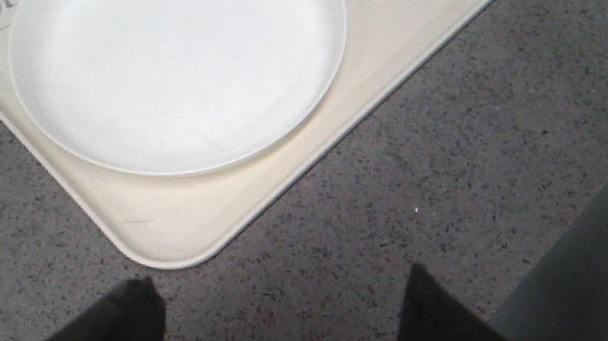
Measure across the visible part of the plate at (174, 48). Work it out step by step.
Real size ≈ 18.2 cm
Opposite edges: (9, 50), (343, 50)
Size in pixels = 343 - 9 = 334 px
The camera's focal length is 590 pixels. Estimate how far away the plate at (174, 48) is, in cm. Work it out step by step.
Distance = focal length · real size / size in pixels = 590 · 18.2 / 334 = 32.1 cm
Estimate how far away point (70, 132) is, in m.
0.312
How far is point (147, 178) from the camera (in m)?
0.306
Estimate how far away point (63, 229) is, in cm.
29.8
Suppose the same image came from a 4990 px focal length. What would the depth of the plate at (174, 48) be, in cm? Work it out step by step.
Distance = focal length · real size / size in pixels = 4990 · 18.2 / 334 = 271.9 cm
